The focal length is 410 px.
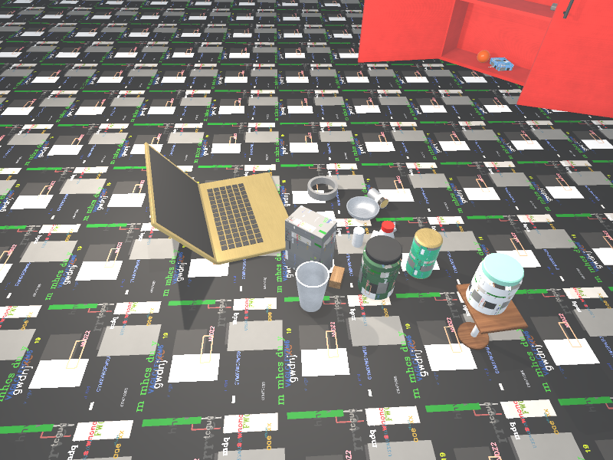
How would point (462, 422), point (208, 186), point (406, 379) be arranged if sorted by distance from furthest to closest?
point (208, 186) > point (406, 379) > point (462, 422)

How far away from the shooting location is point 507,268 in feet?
2.509

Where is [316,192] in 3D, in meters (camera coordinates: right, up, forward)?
(0.031, 0.114, 1.234)

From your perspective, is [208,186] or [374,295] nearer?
[374,295]

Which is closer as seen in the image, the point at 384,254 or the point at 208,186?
the point at 384,254

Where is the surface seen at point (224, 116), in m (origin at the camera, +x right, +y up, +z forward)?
(-0.319, 0.440, 1.588)

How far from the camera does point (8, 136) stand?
4.758 feet

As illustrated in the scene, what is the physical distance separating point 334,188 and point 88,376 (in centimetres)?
79.2

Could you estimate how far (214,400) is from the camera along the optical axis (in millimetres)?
804

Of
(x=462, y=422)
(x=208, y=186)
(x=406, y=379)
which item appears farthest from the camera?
(x=208, y=186)

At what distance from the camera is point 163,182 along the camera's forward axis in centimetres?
106.1

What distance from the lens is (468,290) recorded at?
0.831 m

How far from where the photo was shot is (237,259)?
3.471ft

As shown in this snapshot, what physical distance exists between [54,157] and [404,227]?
1161 millimetres

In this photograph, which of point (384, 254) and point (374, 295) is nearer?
point (384, 254)

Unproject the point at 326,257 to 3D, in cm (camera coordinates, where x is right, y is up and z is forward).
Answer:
(4.7, -6.5, 98.3)

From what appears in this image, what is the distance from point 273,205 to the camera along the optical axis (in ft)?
3.946

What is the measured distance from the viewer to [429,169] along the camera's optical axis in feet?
4.499

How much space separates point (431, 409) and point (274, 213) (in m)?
0.642

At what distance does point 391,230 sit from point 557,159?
2.805ft

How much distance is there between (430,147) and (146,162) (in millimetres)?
955

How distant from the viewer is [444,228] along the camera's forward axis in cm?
117.1

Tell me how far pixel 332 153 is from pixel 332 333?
27.88 inches
